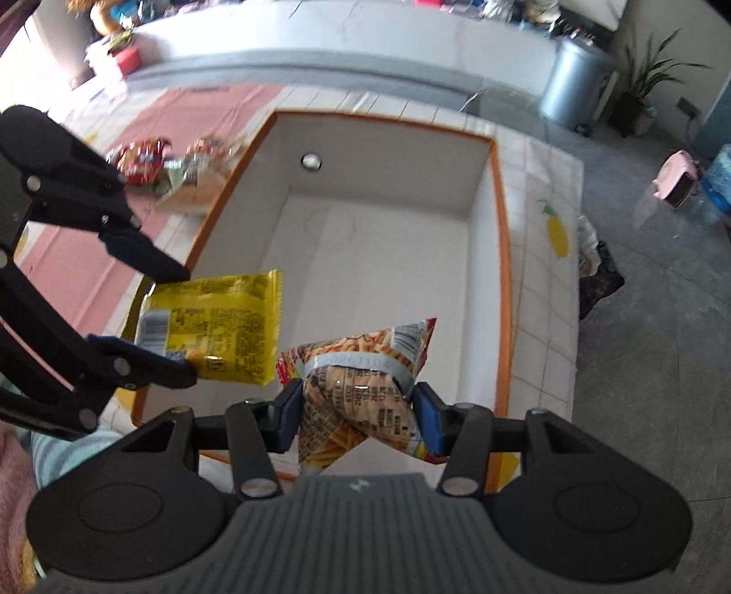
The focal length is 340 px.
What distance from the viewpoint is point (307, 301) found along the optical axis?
32.6 centimetres

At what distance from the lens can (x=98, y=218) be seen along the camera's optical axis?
12.0cm

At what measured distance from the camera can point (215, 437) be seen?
0.082 meters

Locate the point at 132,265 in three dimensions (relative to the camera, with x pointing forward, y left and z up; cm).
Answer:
(15.3, 12.2, 2.3)

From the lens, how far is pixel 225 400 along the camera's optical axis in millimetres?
269

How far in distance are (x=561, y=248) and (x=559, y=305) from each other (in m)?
0.092

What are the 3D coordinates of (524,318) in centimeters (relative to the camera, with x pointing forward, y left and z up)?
(32.3, -16.7, -1.1)

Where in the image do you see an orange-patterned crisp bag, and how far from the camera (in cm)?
(361,379), 12.4 cm

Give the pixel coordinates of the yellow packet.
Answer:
(219, 325)

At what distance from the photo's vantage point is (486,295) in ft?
0.824

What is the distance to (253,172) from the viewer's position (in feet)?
0.918

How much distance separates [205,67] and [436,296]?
1.897 metres

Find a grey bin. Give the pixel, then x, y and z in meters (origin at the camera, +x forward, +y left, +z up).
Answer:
[571, 82], at (0.970, -0.859, 0.919)

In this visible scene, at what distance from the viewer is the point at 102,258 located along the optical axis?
0.351 metres

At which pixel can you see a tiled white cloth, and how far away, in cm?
(544,183), 41.6 cm

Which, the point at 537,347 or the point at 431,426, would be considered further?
the point at 537,347

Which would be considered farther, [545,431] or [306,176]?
[306,176]

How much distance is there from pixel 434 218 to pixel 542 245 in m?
0.142

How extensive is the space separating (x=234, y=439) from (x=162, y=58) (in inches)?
99.19

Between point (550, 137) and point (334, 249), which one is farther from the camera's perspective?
point (550, 137)

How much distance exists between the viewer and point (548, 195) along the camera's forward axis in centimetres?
41.2
